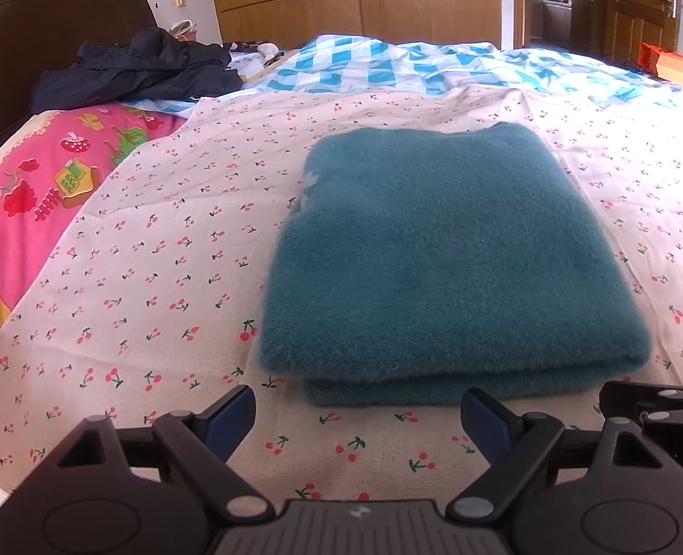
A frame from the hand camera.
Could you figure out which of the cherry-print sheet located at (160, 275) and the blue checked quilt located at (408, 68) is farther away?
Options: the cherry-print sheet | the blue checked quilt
the blue checked quilt
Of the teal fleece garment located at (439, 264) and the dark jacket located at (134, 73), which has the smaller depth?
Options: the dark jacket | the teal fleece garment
the teal fleece garment
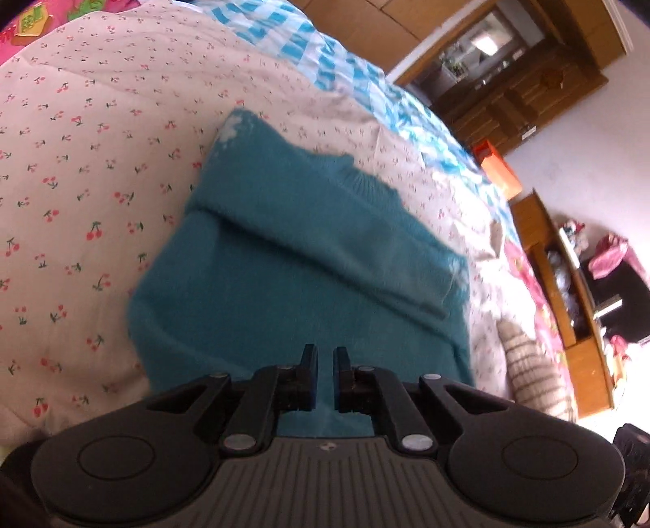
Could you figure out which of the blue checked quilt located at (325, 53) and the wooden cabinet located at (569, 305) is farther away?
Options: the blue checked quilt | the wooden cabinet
the wooden cabinet
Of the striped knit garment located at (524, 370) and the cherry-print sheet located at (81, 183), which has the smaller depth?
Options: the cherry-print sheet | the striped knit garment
the cherry-print sheet
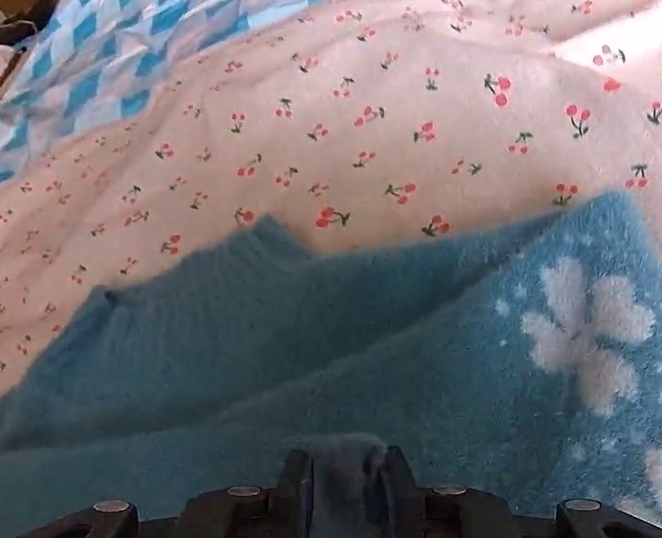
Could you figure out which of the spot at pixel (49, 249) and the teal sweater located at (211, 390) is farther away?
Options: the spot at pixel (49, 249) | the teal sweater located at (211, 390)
the spot at pixel (49, 249)
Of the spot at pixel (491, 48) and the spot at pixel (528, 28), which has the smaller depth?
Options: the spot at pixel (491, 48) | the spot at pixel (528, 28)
the spot at pixel (491, 48)
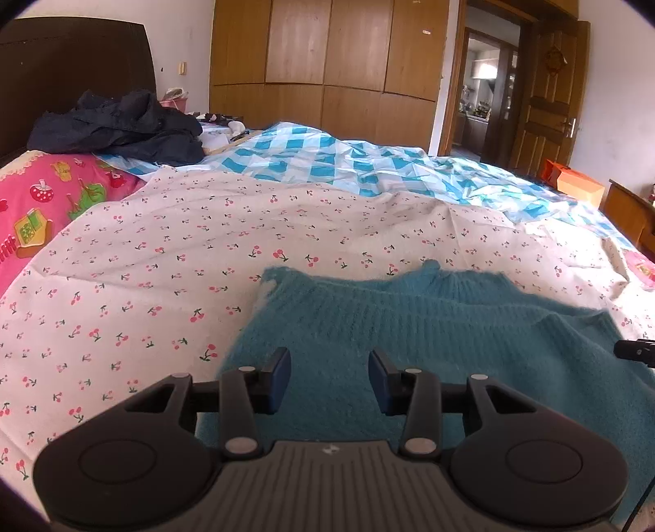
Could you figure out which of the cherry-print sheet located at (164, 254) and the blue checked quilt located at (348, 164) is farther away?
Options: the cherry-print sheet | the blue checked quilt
the blue checked quilt
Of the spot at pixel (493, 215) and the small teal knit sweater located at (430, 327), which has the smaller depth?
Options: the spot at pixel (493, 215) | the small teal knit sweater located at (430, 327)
the small teal knit sweater located at (430, 327)
